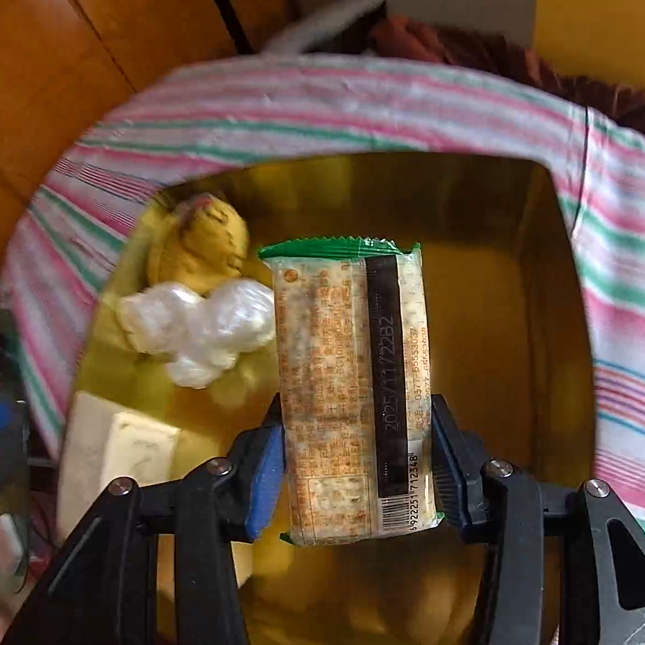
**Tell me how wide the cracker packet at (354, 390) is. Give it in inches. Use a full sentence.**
The span of the cracker packet at (354, 390) from edge to edge is 1.9 inches.

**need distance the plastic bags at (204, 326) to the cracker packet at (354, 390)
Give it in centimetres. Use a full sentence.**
As the crow flies, the plastic bags at (204, 326) to the cracker packet at (354, 390) is 11.3 centimetres.

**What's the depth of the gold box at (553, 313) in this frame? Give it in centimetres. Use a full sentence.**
The camera is separated from the gold box at (553, 313) by 15.6 centimetres.

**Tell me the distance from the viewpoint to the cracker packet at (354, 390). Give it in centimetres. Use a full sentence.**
The range from the camera to the cracker packet at (354, 390) is 10.2 centimetres.

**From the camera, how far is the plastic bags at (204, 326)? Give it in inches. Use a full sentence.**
The plastic bags at (204, 326) is at a depth of 6.9 inches.

